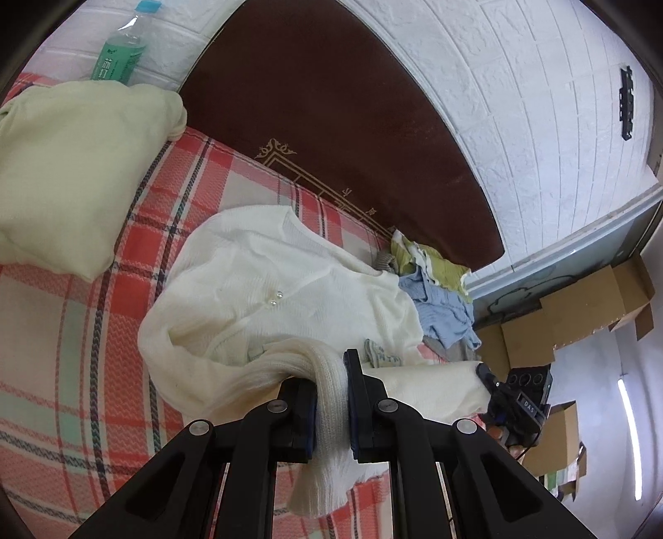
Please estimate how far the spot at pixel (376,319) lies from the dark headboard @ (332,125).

28.4 cm

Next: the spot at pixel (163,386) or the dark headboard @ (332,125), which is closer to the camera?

the spot at pixel (163,386)

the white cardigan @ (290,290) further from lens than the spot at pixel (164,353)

yes

